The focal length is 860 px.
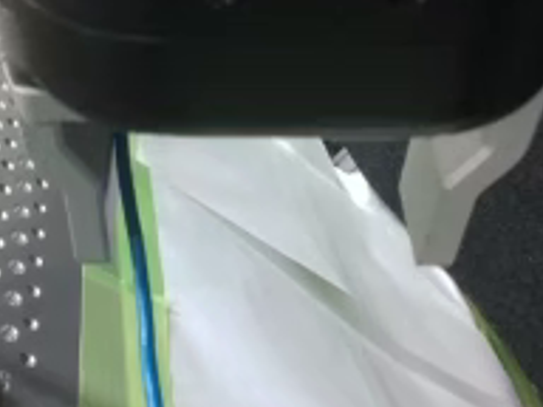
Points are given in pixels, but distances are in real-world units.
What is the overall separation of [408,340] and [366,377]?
10.7 cm

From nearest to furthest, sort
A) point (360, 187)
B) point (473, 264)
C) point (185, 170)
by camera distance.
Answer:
point (185, 170) < point (473, 264) < point (360, 187)

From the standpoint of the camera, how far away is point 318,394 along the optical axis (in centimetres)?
48.7

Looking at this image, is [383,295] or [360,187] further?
[360,187]

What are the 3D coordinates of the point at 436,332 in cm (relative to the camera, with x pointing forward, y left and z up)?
(70.6, -13.2, -10.3)

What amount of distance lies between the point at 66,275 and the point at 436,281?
475mm

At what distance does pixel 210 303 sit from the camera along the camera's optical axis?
46.7 centimetres

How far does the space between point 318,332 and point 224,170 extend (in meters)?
0.144

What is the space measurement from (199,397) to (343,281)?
0.254 m

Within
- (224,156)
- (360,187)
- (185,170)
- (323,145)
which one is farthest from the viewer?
(323,145)

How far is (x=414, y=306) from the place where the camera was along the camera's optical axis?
716 millimetres

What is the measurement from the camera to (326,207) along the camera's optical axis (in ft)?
2.505

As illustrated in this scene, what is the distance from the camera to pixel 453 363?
2.214ft

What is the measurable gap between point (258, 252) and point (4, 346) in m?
0.251

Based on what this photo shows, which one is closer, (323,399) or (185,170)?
(323,399)

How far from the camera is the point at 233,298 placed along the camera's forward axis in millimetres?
490

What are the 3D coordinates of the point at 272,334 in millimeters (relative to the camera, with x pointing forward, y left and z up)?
(495, -1, -75)

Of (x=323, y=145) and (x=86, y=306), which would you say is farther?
(x=323, y=145)

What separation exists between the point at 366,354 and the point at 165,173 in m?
0.184

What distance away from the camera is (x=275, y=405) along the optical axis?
44.4 cm

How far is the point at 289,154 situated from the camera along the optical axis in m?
0.799

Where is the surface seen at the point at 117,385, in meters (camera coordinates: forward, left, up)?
(0.365, 0.066, -0.078)

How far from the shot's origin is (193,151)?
0.605 m
